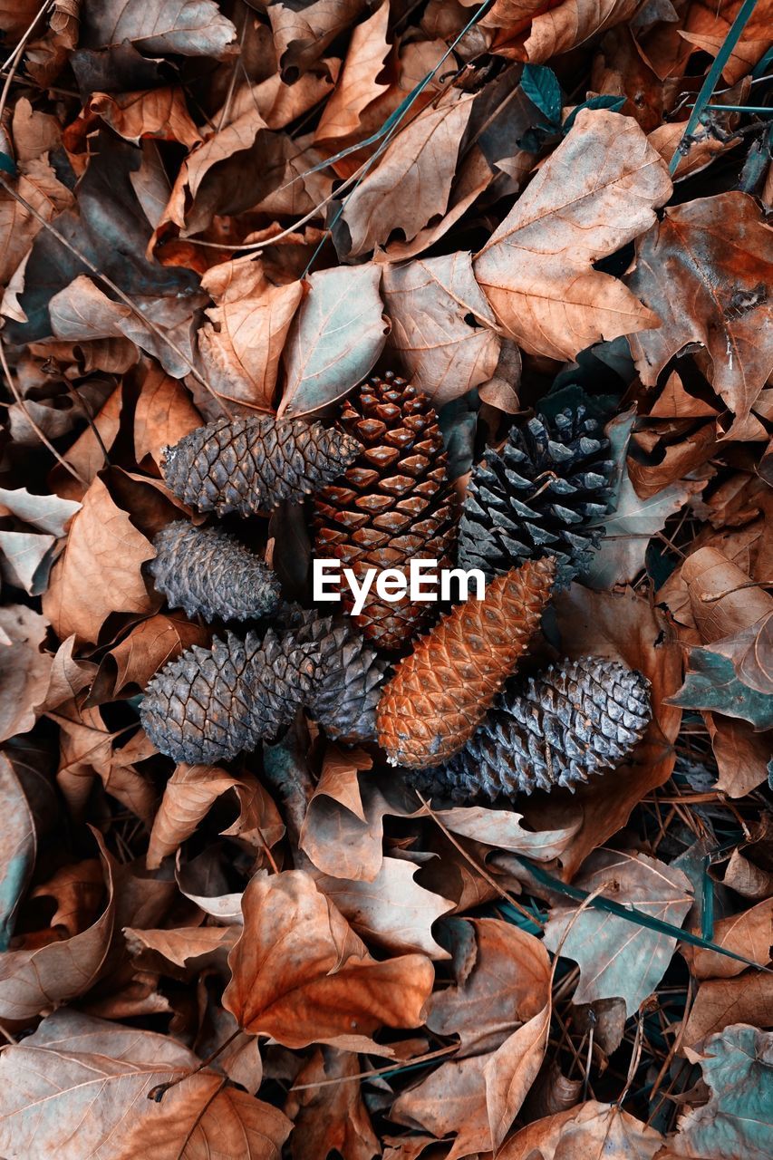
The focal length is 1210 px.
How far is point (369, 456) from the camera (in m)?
0.452
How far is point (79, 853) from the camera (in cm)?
50.3
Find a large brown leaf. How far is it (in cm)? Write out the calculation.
Position in the image: (574, 240)
Endpoints: (529, 352), (624, 117)
Apparent size = sqrt((624 - 529)^2 + (352 - 117)^2) = 253 px
True size: about 9.0 cm
Depth = focal length * true size / apparent size = 1210 * 9.0 / 253 = 43.0 cm
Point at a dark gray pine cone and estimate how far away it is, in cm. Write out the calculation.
Position in the image: (548, 733)
Endpoints: (422, 791), (648, 684)
Apparent size = sqrt((648 - 422)^2 + (791 - 684)^2) = 250 px
True size: about 9.2 cm
Depth = focal length * true size / apparent size = 1210 * 9.2 / 250 = 44.5 cm
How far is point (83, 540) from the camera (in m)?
0.475
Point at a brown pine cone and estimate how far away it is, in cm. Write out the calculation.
Position in the image: (389, 504)
Endpoints: (384, 647), (391, 373)
Apparent size = sqrt((391 - 384)^2 + (647 - 373)^2) = 274 px
True size: about 10.3 cm
Depth = focal length * true size / apparent size = 1210 * 10.3 / 274 = 45.5 cm
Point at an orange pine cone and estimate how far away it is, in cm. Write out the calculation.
Position in the image: (459, 667)
Endpoints: (390, 760), (550, 558)
Apparent size = sqrt((550 - 390)^2 + (760 - 558)^2) = 258 px
True size: about 9.2 cm
Depth = focal length * true size / apparent size = 1210 * 9.2 / 258 = 43.1 cm
